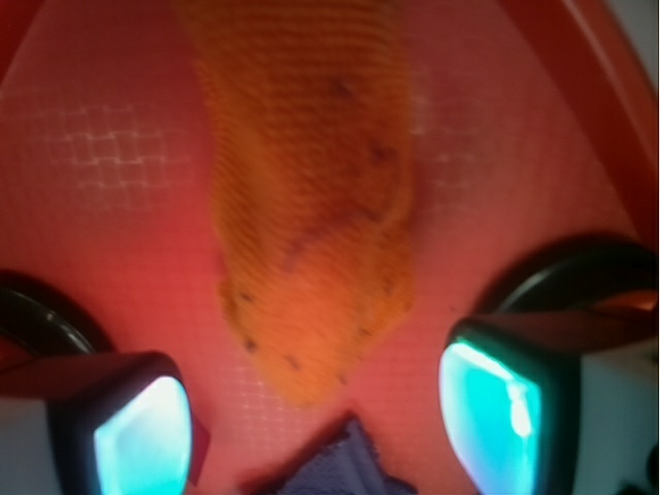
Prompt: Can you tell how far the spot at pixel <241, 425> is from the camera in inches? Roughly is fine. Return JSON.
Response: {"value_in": 6}

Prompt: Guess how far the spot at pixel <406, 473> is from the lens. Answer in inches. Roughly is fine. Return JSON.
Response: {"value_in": 7}

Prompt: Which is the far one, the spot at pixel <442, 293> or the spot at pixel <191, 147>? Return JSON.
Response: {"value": "spot at pixel <442, 293>"}

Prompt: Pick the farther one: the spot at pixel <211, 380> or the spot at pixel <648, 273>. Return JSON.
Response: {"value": "spot at pixel <211, 380>"}

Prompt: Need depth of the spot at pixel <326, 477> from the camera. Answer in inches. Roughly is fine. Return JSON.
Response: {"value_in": 6}

